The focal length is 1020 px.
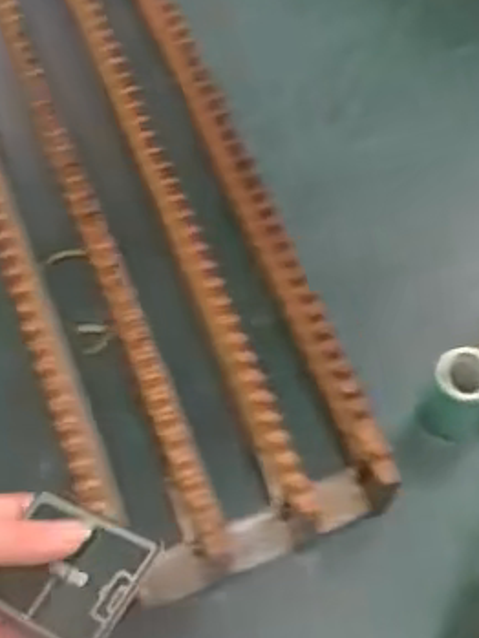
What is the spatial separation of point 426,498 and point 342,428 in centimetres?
8.3

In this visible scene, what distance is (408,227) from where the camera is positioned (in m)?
0.746

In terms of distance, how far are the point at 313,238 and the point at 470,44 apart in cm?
20.9

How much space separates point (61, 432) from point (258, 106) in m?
0.317

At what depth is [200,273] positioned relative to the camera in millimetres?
649

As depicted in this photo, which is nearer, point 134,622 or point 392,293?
point 134,622

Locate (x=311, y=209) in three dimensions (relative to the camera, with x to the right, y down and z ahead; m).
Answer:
(0.055, -0.083, 0.763)

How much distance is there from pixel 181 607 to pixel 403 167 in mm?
353

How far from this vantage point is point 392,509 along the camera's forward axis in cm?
63.5

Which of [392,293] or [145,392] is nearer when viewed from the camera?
[145,392]

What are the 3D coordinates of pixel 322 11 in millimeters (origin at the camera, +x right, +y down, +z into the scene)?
(66, -246, 804)

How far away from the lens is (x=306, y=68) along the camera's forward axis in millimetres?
785

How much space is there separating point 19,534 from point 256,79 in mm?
469

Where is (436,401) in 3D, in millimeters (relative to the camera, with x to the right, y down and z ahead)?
(130, 54, 669)

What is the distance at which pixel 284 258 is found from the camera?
0.650 metres

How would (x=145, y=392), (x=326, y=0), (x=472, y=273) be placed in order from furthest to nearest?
(x=326, y=0), (x=472, y=273), (x=145, y=392)

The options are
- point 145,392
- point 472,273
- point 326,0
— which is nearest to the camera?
point 145,392

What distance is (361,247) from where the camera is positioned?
74.7cm

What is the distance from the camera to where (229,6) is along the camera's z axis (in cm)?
82.8

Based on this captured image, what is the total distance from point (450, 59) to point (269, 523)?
1.301 feet

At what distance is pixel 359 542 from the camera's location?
0.631 meters

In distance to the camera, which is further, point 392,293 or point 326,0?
point 326,0

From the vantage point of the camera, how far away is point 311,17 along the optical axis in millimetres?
802
